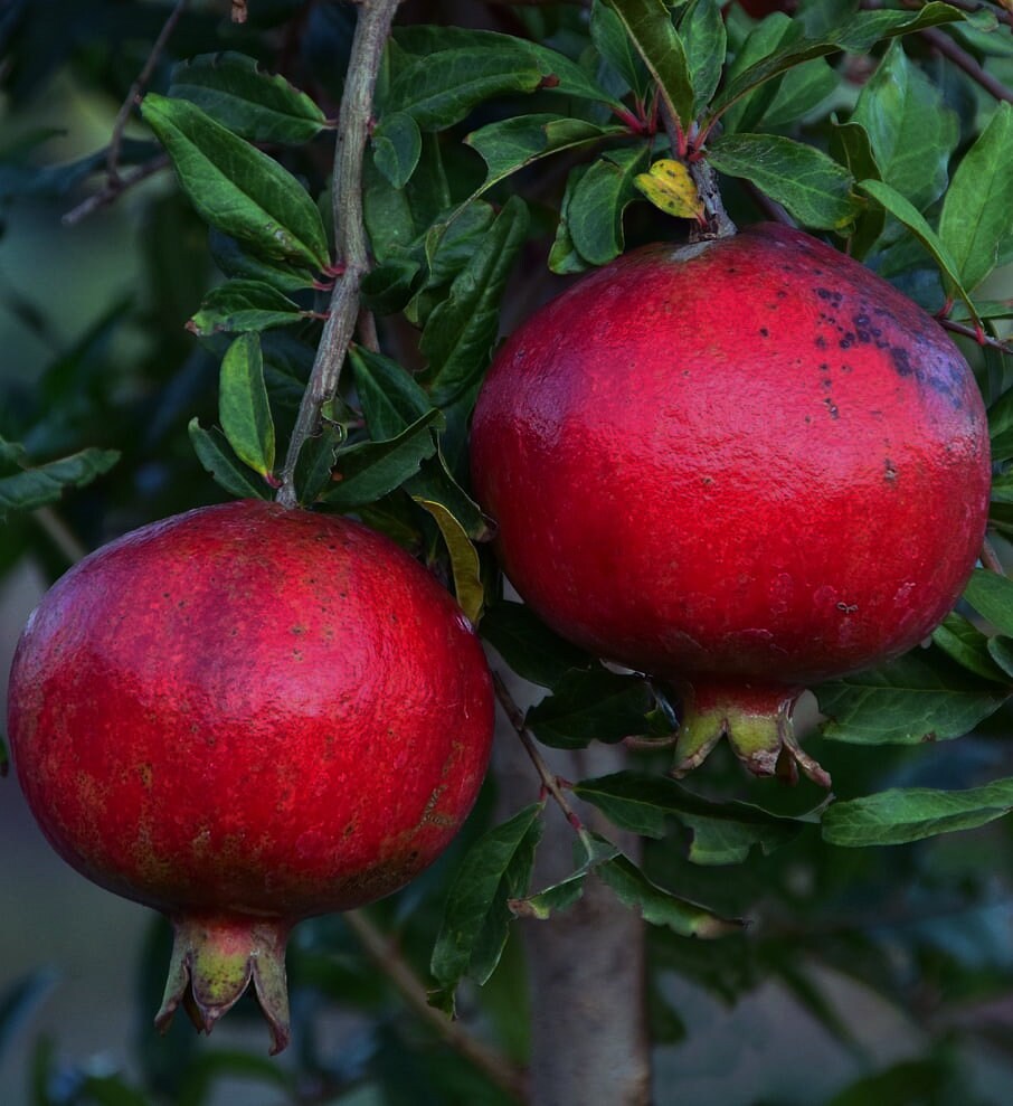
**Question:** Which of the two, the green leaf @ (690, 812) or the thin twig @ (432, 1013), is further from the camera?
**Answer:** The thin twig

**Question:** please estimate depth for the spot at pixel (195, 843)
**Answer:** 370 mm

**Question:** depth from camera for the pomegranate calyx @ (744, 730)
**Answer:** 403 mm

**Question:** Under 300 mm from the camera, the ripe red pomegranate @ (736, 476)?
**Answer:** No

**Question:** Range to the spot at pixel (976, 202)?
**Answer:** 428 mm

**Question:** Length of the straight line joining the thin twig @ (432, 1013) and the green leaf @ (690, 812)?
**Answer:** 204 mm

